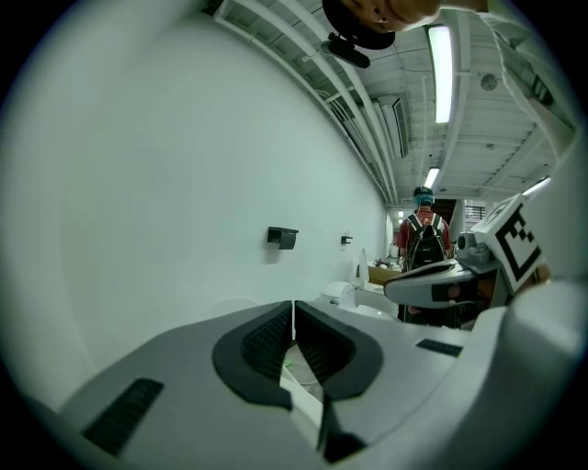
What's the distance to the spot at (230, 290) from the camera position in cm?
67.2
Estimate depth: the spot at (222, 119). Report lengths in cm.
55.0
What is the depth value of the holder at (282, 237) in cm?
79.7
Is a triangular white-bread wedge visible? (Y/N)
N
